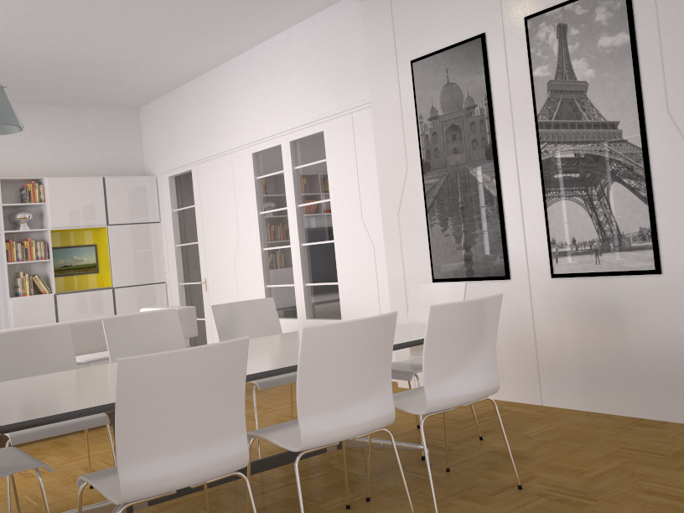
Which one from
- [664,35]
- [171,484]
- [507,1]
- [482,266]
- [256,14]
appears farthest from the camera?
[256,14]

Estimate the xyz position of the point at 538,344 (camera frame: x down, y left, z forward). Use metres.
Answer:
(0.60, -1.36, 5.13)

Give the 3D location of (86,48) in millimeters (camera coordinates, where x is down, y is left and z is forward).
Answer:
(-2121, 2598, 7529)

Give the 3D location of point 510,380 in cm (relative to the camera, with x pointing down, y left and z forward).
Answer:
(89, -121, 536)

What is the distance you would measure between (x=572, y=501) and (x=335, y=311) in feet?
13.8

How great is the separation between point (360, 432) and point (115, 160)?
828cm

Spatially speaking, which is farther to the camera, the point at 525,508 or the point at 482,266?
the point at 482,266

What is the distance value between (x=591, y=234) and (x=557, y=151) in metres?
0.60

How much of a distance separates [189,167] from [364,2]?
3.95 metres

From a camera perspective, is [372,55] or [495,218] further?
[372,55]

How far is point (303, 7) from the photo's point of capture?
687 centimetres

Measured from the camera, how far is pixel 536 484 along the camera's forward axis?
356cm

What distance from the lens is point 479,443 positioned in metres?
4.37

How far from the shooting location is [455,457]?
4145mm

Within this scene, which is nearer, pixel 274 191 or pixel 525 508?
pixel 525 508

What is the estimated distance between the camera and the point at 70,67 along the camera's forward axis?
322 inches

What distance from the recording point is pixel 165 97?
9872 mm

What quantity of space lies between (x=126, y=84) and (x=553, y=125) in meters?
6.03

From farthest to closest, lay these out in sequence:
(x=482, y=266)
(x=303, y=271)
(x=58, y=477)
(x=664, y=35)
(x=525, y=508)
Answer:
(x=303, y=271) > (x=482, y=266) > (x=58, y=477) > (x=664, y=35) > (x=525, y=508)

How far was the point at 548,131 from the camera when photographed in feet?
16.0

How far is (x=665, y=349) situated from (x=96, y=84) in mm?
7221

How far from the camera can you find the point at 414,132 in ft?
19.4

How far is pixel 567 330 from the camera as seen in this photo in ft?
16.2
